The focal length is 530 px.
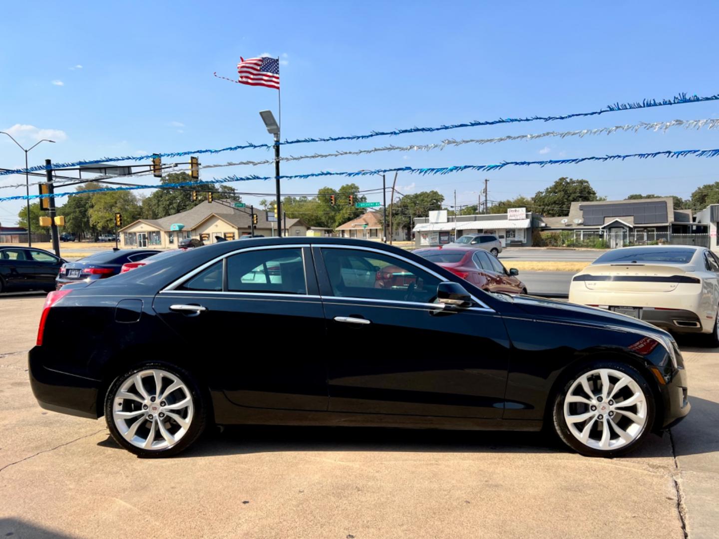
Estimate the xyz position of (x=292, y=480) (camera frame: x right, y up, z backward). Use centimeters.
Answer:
(-43, -136, -340)

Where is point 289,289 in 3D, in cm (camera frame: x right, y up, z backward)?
(-51, -14, -385)

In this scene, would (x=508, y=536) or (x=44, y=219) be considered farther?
(x=44, y=219)

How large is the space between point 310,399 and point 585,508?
1.84 m

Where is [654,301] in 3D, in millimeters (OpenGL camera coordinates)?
(3726, -400, -6648)

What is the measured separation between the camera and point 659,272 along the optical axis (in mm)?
6797

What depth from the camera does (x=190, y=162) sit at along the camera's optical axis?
1652 centimetres

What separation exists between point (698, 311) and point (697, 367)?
2.46ft

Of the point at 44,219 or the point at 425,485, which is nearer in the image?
the point at 425,485

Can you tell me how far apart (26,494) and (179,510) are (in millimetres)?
1049

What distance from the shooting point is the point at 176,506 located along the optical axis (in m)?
3.07

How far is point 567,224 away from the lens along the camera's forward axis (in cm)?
7562

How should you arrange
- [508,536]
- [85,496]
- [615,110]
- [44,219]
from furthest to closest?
[44,219]
[615,110]
[85,496]
[508,536]

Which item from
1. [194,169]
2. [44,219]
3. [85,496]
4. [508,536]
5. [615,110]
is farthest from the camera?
[44,219]

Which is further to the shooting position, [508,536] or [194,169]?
[194,169]

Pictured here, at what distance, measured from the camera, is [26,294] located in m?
16.6

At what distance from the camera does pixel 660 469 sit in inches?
139

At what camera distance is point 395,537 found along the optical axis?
2730 mm

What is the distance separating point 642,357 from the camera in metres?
3.69

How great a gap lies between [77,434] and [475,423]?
3.20 meters

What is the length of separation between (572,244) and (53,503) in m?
62.9

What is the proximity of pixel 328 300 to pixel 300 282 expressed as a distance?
0.26 metres

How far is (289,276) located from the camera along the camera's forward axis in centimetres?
389
